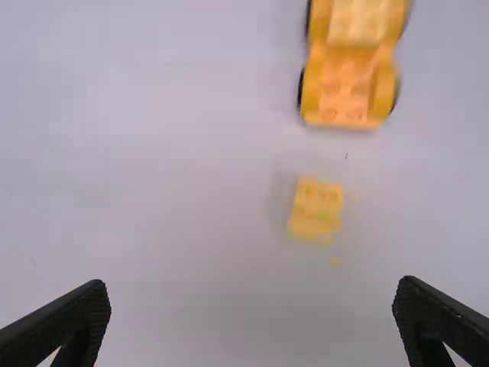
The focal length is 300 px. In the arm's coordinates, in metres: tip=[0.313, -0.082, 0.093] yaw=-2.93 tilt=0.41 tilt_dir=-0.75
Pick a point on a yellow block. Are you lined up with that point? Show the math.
Yellow block: at (315, 210)
Where the gripper would land: (293, 213)
Offset right in the image: about 0.015 m
Offset up in the image: about 0.004 m
Image right, in the arm's axes = (cos(yaw), sin(yaw)) = (cos(-2.93), sin(-2.93)) = (-0.978, -0.210)
Image up, in the arm's axes = (-sin(yaw), cos(yaw)) = (0.210, -0.978)
Move = offset right * image right + offset up * image up = 0.015 * (-0.978, -0.210) + 0.004 * (0.210, -0.978) = (-0.014, -0.007) m
Goal = tip + move = (0.313, -0.082) + (-0.014, -0.007) = (0.299, -0.089) m
Distance to move = sqrt((-0.014)^2 + (-0.007)^2) = 0.016 m
Lined up (within 0.02 m)? 0.016 < 0.02, so yes
